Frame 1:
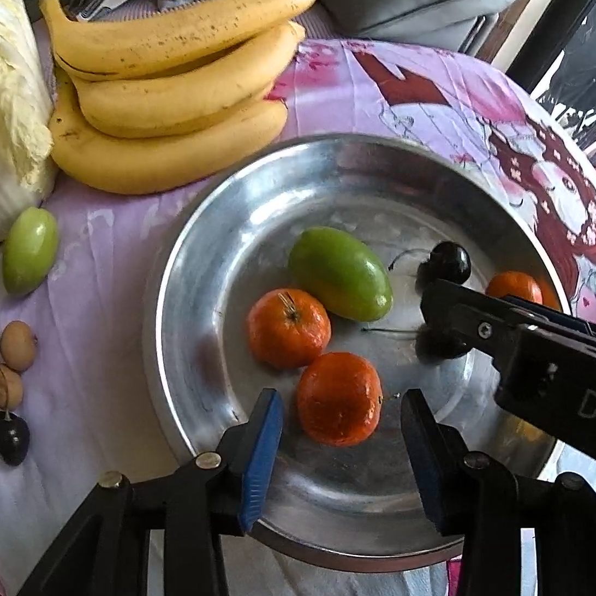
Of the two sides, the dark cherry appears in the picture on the right.
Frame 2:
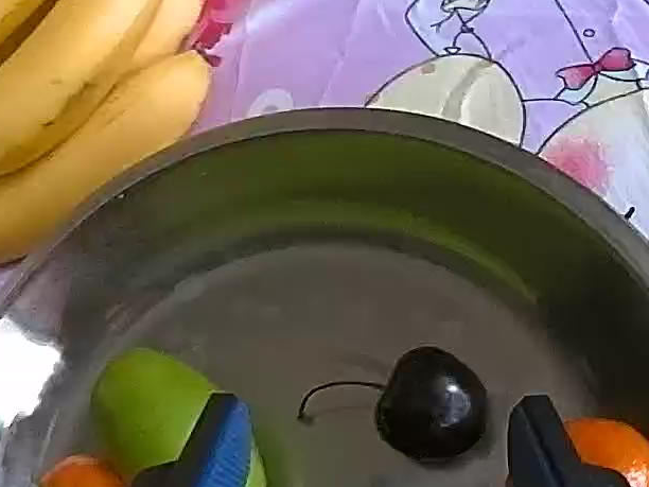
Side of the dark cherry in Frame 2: right.
